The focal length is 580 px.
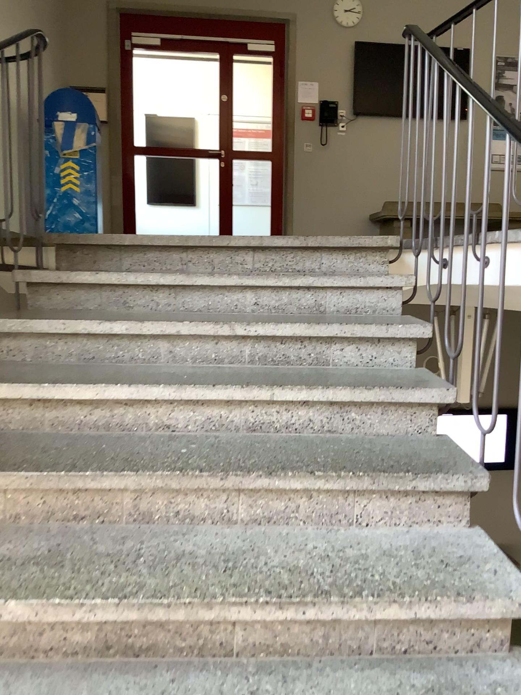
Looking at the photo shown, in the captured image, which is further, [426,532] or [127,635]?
[426,532]

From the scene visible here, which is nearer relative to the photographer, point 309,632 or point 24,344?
point 309,632

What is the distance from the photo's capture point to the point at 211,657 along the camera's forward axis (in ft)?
4.14

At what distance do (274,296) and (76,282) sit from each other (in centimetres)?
86

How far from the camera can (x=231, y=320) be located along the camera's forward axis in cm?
226

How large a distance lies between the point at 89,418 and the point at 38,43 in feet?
6.62

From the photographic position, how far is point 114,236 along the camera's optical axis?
106 inches

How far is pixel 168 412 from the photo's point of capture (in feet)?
6.13

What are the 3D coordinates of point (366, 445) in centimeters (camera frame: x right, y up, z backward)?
(30, -30, -164)

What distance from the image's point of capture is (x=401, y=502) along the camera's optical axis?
154cm

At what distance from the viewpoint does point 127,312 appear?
2.31m

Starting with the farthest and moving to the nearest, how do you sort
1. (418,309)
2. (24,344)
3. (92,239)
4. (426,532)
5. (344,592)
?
(92,239)
(418,309)
(24,344)
(426,532)
(344,592)

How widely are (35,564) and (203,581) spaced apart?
1.31ft

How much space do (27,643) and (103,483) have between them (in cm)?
40

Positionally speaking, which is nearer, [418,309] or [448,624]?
[448,624]

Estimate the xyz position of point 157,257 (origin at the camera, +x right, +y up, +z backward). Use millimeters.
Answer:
(-463, 371, -2619)

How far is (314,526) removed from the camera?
152 cm

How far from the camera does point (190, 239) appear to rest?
2.64m

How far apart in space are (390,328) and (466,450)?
69 centimetres

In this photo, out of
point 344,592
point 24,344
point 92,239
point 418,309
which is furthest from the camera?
point 92,239

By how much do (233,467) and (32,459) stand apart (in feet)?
1.82

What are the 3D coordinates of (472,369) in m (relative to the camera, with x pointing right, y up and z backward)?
(0.61, -0.08, -1.67)

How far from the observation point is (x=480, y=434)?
5.30ft
